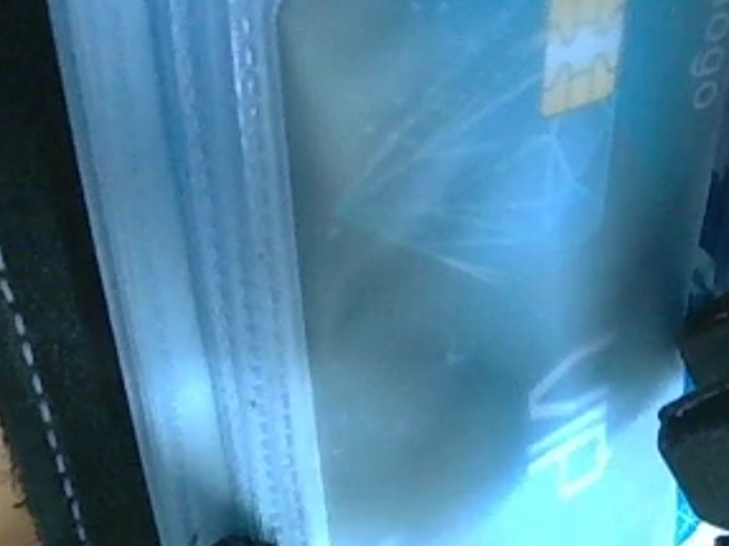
[request] From where this photo was taken, how far away is the surface at (80, 166) in m?
[reply] It's about 0.076 m away.
[request] From where this photo was taken, how far away is the surface at (341, 316) in m?
[reply] It's about 0.081 m away.
[request] From where this photo was taken, how far away is the surface at (74, 476) in m?
[reply] It's about 0.090 m away.
[request] From where this photo was taken, how far away is the surface at (709, 44) in m?
[reply] It's about 0.088 m away.
[request] From where this photo was taken, how far away is the surface at (608, 135) in m?
[reply] It's about 0.086 m away.
[request] From where this photo was taken, how far away is the surface at (585, 46) in m?
[reply] It's about 0.080 m away.
[request] how far away is the surface at (341, 316) from the surface at (585, 46)
Measure in m.
[reply] 0.030 m or so.
[request] what's the real distance the surface at (608, 135) to the surface at (80, 166)
Measure in m.
[reply] Roughly 0.044 m.
